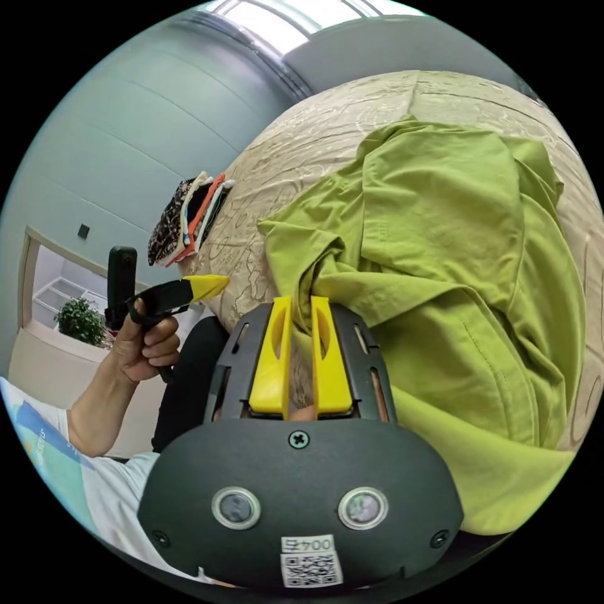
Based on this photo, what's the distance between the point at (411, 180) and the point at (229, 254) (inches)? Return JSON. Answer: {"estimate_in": 15.7}
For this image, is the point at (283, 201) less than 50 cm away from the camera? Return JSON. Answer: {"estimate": true}
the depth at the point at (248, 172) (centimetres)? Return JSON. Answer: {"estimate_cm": 60.9}
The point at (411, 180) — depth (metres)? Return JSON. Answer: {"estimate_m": 0.161}
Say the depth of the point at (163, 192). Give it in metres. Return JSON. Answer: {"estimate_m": 1.058}
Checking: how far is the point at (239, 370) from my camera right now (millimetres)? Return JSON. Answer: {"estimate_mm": 72}
